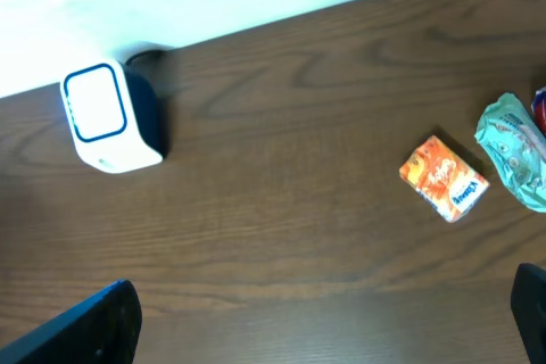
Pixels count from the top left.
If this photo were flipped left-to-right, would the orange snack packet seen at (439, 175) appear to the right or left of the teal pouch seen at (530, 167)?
right

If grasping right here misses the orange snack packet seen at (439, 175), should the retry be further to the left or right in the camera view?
right

